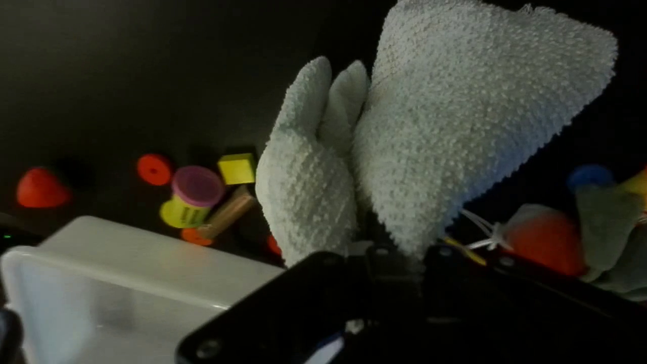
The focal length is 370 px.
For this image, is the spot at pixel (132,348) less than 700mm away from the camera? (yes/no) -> Yes
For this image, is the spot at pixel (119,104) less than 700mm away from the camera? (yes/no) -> Yes
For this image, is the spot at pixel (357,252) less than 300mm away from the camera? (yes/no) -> Yes
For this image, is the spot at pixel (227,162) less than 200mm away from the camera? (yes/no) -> No
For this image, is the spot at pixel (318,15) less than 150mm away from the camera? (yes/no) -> No
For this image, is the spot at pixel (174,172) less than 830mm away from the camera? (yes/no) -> Yes
